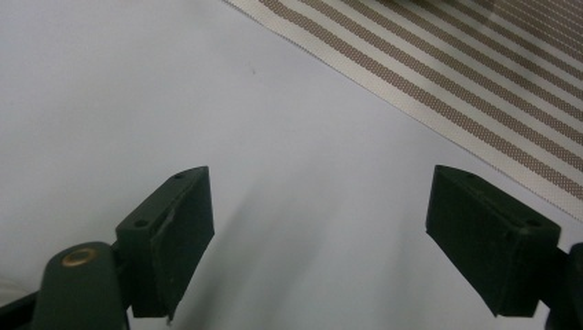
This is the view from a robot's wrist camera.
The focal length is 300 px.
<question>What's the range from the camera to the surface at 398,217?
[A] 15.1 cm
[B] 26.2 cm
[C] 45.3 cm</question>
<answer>A</answer>
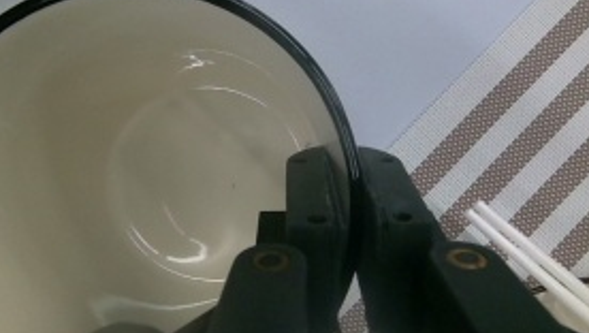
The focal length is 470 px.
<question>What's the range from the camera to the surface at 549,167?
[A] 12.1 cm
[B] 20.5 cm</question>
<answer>B</answer>
